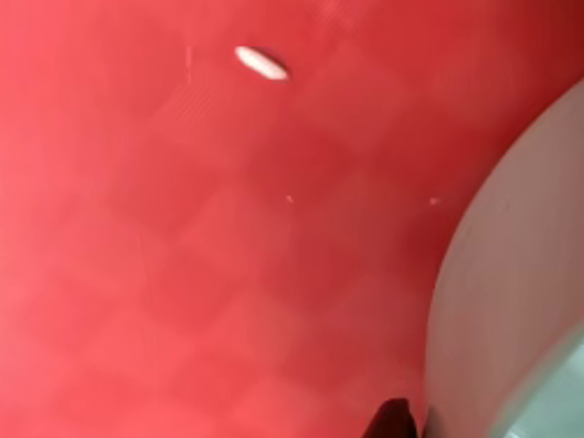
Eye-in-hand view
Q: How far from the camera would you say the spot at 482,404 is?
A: 69 mm
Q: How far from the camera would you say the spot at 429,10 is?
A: 91 mm
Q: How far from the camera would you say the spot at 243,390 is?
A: 125 mm
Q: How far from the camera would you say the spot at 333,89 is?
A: 97 mm
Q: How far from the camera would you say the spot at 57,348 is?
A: 119 mm
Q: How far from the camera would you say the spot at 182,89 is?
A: 97 mm
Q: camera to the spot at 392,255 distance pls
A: 112 mm
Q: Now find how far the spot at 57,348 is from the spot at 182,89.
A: 45 mm
